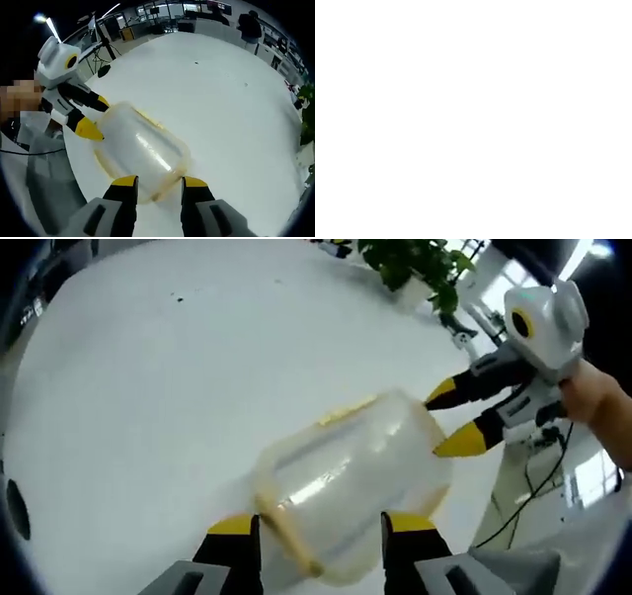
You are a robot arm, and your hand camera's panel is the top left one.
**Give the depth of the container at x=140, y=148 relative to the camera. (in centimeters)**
About 22 centimeters.

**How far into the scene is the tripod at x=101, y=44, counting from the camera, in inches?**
About 18 inches.

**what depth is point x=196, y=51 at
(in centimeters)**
About 40 centimeters.

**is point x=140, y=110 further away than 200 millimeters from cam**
Yes.

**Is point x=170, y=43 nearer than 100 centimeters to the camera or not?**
Yes.

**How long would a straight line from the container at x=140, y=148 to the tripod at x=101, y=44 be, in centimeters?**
About 74 centimeters.

